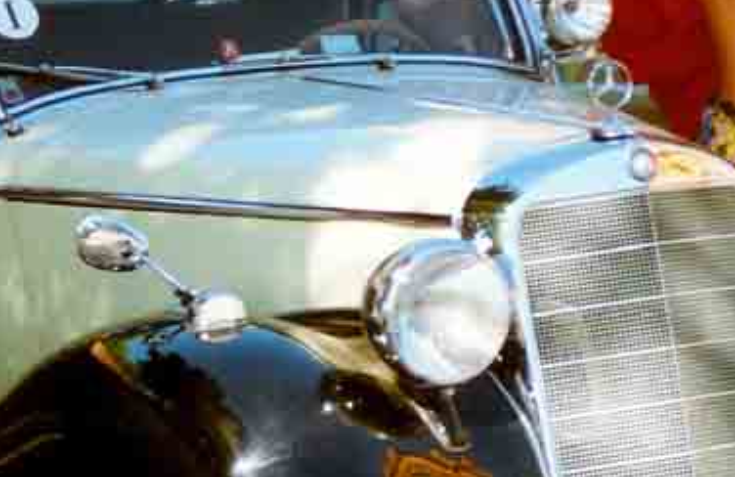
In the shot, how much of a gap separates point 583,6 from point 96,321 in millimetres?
1393

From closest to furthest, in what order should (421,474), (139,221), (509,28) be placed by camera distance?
1. (421,474)
2. (139,221)
3. (509,28)

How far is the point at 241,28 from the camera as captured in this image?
551cm

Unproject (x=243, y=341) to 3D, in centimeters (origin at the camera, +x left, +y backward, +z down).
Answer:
(21, -427, 18)

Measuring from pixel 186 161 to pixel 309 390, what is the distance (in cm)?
94

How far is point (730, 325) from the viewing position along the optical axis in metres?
4.49

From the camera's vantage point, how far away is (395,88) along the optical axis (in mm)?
5307

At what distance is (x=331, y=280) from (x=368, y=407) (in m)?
0.58

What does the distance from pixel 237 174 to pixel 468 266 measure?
839 millimetres

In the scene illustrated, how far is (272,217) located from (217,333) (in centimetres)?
53

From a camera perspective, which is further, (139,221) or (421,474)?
(139,221)

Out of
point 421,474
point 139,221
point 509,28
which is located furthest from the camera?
point 509,28

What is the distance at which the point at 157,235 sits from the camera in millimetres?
4958

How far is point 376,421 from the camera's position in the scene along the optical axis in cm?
415

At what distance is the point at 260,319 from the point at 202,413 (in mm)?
338

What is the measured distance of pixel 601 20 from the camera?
5682mm

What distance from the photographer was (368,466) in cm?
407

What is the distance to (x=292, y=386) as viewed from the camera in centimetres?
416

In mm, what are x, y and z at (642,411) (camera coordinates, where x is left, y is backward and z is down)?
(-487, -4370, 306)

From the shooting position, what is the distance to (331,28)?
18.3 ft

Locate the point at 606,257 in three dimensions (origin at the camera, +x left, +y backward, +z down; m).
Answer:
(-0.42, -4.38, 0.03)

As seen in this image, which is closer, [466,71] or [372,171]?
[372,171]

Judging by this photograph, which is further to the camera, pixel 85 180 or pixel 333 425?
pixel 85 180
